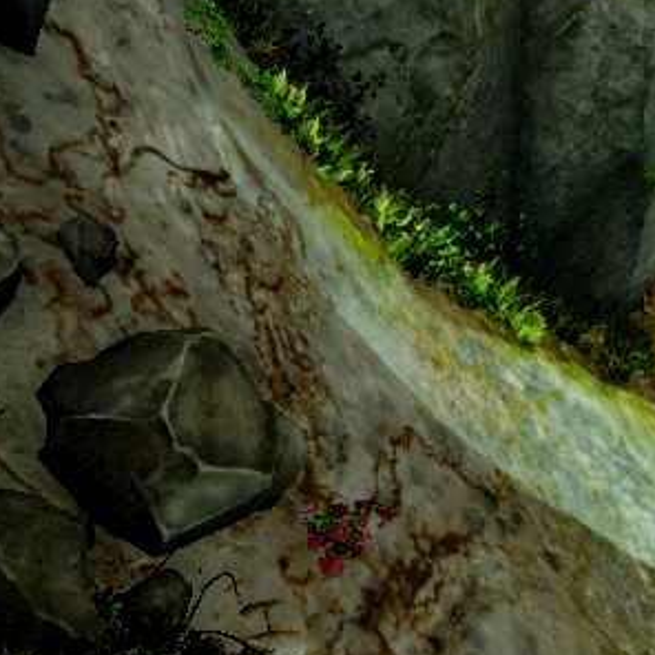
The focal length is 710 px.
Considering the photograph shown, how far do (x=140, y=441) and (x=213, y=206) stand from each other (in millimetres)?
2453

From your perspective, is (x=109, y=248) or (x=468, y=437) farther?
(x=468, y=437)

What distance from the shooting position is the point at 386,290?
6500mm

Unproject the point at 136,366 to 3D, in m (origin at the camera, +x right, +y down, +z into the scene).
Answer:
(-0.89, 0.20, 3.40)

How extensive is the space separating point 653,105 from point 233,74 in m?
6.13

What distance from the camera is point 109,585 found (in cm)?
324

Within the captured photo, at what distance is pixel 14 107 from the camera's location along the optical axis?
14.3ft

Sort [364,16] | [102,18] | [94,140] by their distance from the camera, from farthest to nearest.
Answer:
[364,16] → [102,18] → [94,140]

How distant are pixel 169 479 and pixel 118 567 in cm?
53

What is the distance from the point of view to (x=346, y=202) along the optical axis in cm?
719

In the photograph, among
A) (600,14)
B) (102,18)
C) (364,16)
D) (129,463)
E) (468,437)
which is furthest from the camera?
(600,14)

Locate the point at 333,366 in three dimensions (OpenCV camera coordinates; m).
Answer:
(0.05, 0.30, 5.14)

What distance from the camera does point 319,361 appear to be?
506 cm

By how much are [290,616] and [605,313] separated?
8.05m

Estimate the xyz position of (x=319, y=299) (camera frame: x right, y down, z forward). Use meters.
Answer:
(-0.04, -0.18, 5.52)

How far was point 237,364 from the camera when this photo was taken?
3711 millimetres

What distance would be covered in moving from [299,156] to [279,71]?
3.42 ft

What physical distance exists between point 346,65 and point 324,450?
17.8ft

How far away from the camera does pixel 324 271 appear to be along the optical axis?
5.80 metres

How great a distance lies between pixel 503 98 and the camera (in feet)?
30.6

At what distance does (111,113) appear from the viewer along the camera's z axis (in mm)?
4878

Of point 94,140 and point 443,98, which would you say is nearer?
point 94,140

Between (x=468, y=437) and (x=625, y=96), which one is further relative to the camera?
(x=625, y=96)
